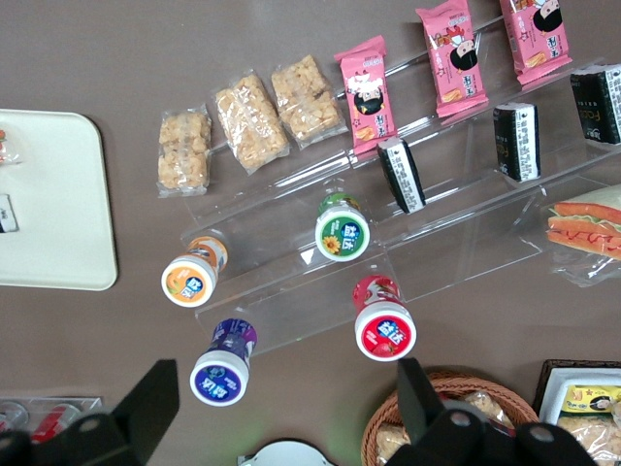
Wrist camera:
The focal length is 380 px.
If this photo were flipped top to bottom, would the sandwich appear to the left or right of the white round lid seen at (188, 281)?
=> right
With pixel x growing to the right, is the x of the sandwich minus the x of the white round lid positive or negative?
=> positive
